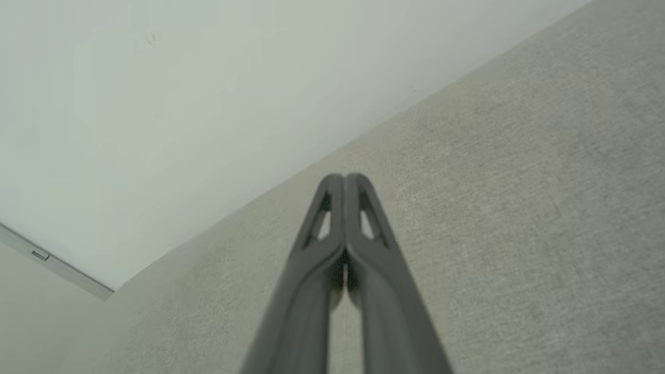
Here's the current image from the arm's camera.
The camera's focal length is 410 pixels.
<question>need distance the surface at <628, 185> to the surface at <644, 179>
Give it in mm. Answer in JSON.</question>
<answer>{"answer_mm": 8}</answer>
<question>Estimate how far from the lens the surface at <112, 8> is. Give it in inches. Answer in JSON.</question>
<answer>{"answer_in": 23.8}</answer>
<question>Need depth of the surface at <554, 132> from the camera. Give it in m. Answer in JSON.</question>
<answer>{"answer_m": 0.275}</answer>
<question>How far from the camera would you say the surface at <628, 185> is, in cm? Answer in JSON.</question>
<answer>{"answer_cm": 21.7}</answer>
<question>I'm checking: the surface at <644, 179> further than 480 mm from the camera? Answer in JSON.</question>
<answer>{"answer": false}</answer>
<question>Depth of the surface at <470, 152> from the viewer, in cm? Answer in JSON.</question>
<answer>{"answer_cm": 31.9}</answer>
